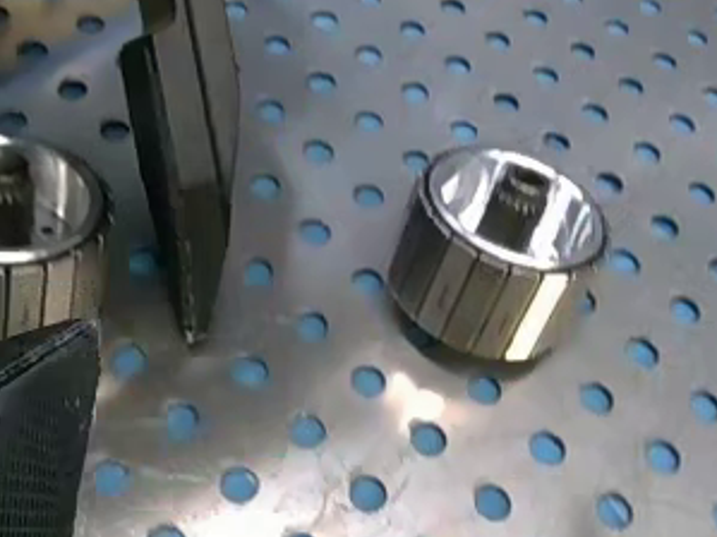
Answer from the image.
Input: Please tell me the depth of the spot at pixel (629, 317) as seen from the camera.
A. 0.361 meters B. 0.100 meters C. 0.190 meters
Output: C.
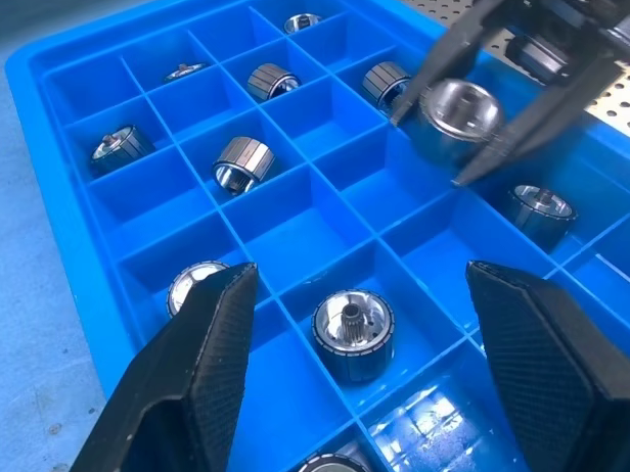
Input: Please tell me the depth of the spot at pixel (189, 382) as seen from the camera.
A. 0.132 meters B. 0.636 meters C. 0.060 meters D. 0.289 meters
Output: C.
